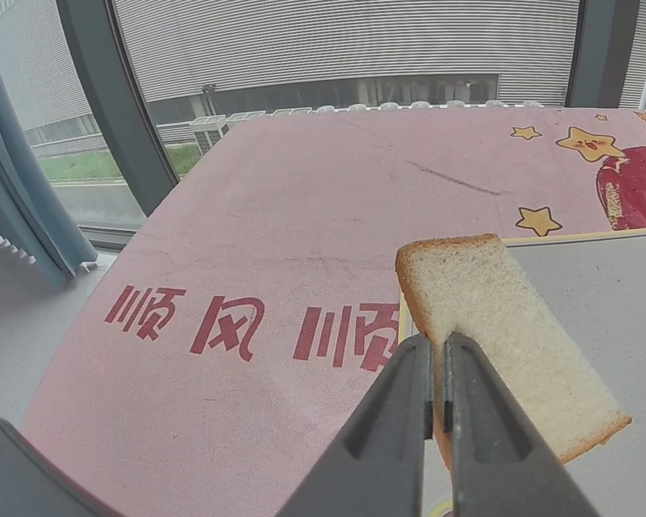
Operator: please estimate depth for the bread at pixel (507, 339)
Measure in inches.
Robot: 3.2 in
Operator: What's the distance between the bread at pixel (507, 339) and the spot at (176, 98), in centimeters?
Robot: 118.3 cm
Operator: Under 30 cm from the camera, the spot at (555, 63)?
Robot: no
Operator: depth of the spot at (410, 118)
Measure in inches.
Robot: 14.8 in
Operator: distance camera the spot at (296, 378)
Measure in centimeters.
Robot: 19.5 cm
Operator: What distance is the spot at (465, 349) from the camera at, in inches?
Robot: 3.0 in
